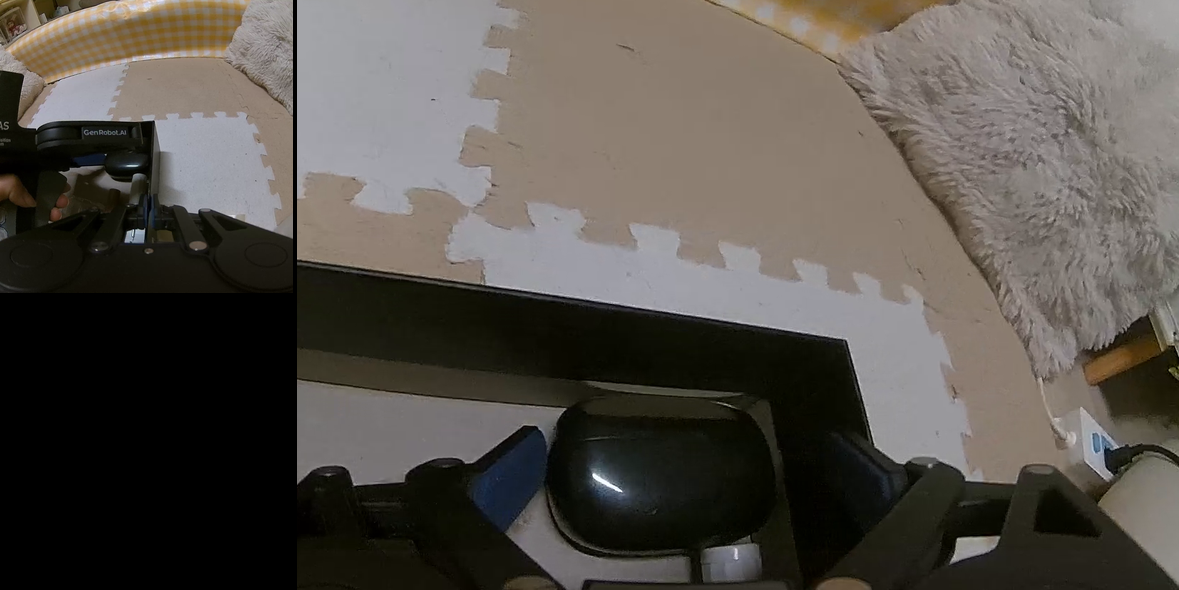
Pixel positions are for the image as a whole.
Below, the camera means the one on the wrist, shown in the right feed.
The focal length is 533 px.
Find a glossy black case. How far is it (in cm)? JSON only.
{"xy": [659, 487], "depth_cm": 14.9}
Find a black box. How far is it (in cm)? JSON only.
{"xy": [518, 312], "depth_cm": 12.5}
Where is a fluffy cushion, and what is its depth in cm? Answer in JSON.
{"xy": [1066, 133], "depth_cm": 32.9}
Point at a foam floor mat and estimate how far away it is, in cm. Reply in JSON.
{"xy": [688, 111], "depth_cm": 30.9}
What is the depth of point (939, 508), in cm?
8.2
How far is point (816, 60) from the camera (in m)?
0.46
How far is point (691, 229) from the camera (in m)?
0.26
